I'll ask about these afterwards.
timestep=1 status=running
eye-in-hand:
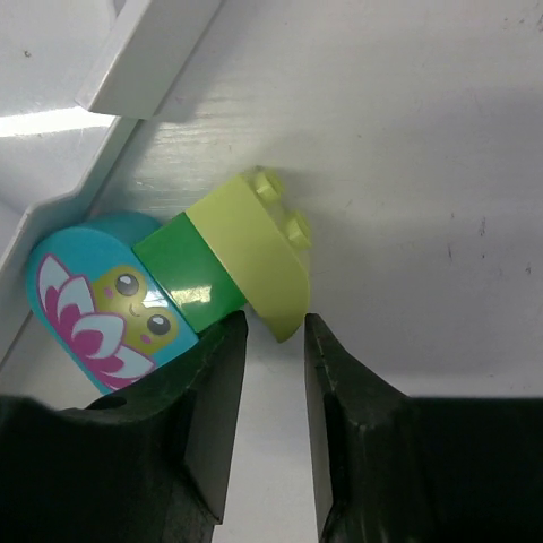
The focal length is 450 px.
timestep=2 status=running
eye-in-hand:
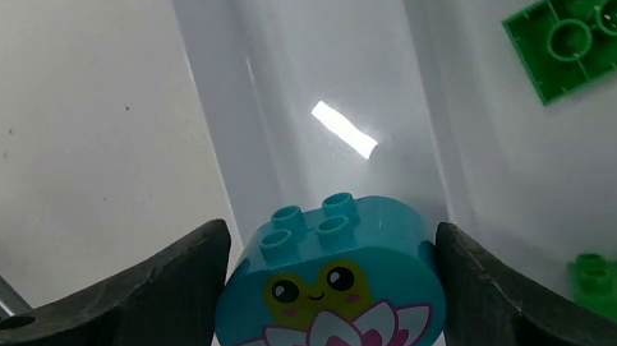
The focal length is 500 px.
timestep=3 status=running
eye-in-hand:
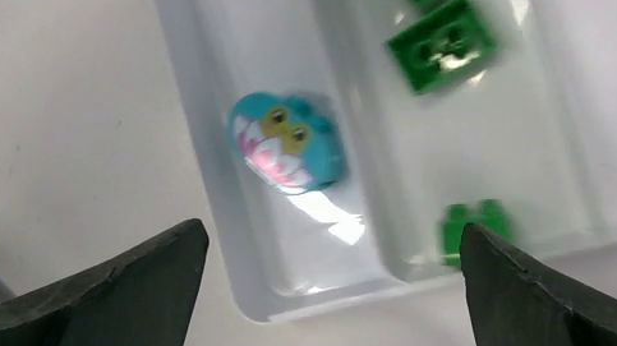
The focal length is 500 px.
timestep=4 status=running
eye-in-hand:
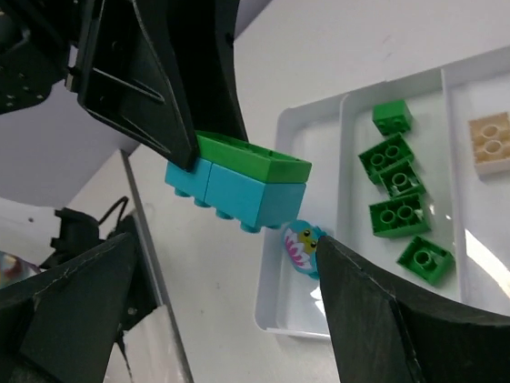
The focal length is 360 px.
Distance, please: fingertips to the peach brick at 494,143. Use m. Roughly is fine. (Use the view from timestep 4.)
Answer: 0.28 metres
